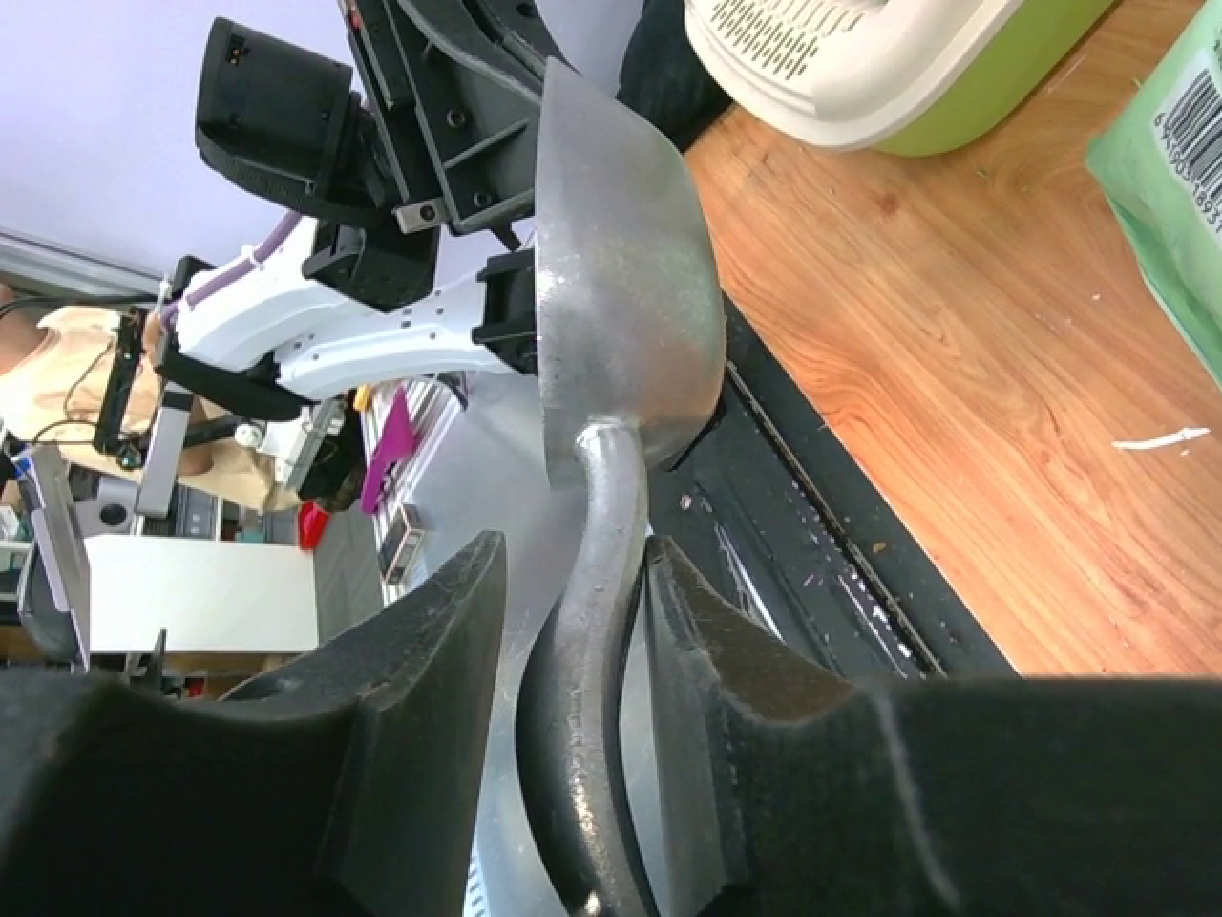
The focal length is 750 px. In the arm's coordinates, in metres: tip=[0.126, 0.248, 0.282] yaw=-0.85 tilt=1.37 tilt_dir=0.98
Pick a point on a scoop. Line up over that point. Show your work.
Scoop: at (631, 314)
Where the gripper would land: (1110, 652)
Error right in the picture: about 0.022 m (as if seen from straight overhead; perspective puts the point's pixel left of the landing spot)
Error up in the picture: about 0.043 m
Picture right, in the arm's axes = (cos(yaw), sin(yaw)) = (cos(-0.85), sin(-0.85)) = (0.660, -0.751)
Picture up, in the arm's axes = (-sin(yaw), cos(yaw)) = (0.751, 0.660)
Move = error right * picture right + error up * picture up = 0.022 * (0.660, -0.751) + 0.043 * (0.751, 0.660) = (0.047, 0.012) m
Goal = tip + move = (0.126, 0.248) + (0.047, 0.012) = (0.173, 0.260) m
Length of the move = sqrt(0.047^2 + 0.012^2) = 0.049 m
Lined up already (within 0.02 m)? 0.049 >= 0.02, so no
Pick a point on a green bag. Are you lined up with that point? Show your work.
Green bag: at (1156, 163)
Where the gripper would land: (1110, 652)
Error right in the picture: about 0.075 m
Error up in the picture: about 0.171 m
Picture right, in the arm's axes = (cos(yaw), sin(yaw)) = (cos(-0.85), sin(-0.85)) = (0.660, -0.751)
Picture up, in the arm's axes = (-sin(yaw), cos(yaw)) = (0.751, 0.660)
Move = error right * picture right + error up * picture up = 0.075 * (0.660, -0.751) + 0.171 * (0.751, 0.660) = (0.178, 0.057) m
Goal = tip + move = (0.126, 0.248) + (0.178, 0.057) = (0.304, 0.305) m
Length of the move = sqrt(0.178^2 + 0.057^2) = 0.187 m
Lined up (within 0.02 m)? 0.187 >= 0.02, so no
